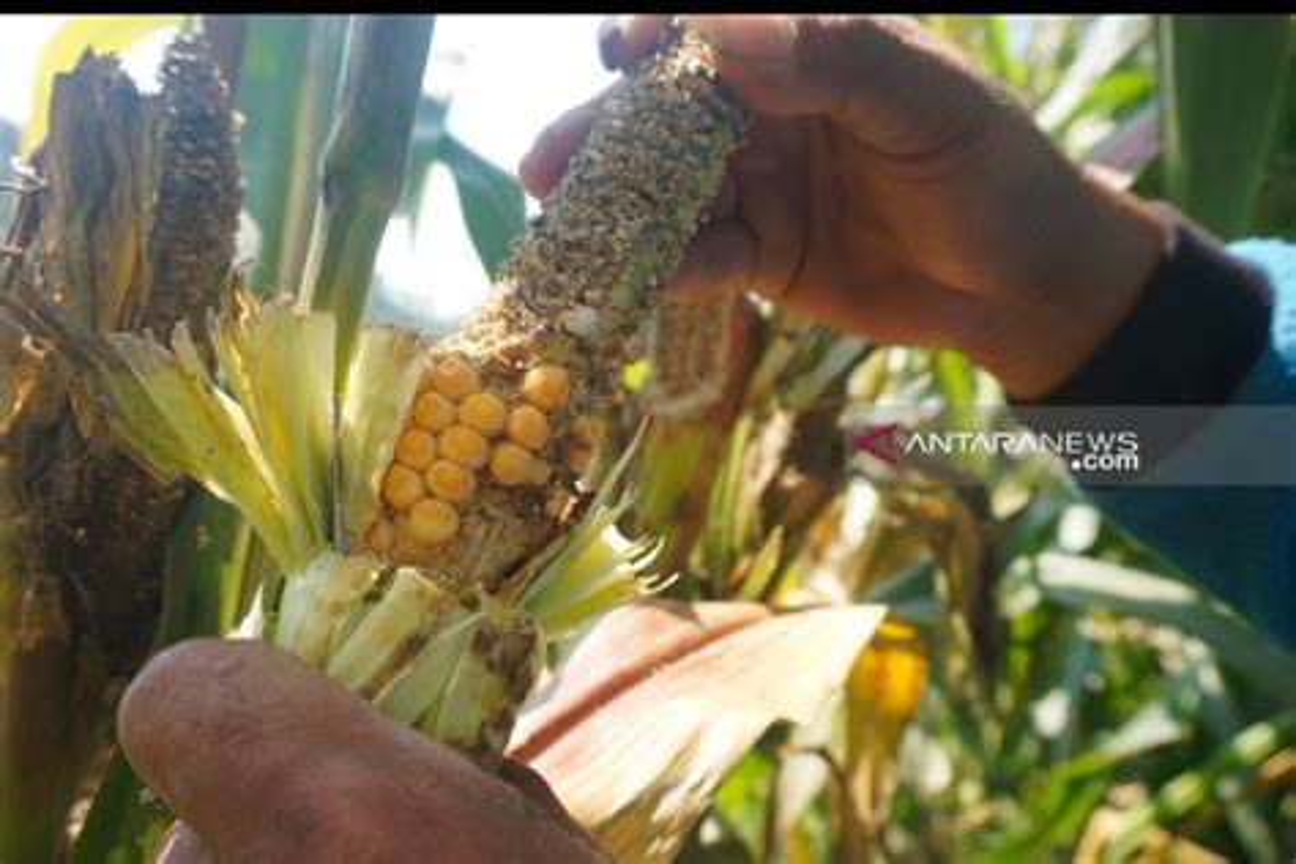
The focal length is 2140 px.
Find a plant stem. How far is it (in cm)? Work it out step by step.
Position in the image: (365, 168)
Opposite edges: (337, 386), (395, 17)
Span in the image = sqrt((395 - 337)^2 + (386 - 17)^2) = 374 px
Physical span ≈ 9.6 cm
Depth = focal length * physical span / span in the image = 2140 * 9.6 / 374 = 54.9 cm
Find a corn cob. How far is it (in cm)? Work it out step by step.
Position in the image: (559, 326)
Opposite edges: (433, 567), (701, 53)
Span in the image = sqrt((701 - 433)^2 + (567 - 53)^2) = 580 px
Physical span ≈ 14.1 cm
Depth = focal length * physical span / span in the image = 2140 * 14.1 / 580 = 52.0 cm
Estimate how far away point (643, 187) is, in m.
0.534
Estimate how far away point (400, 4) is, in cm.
55.9
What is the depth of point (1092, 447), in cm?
78.2
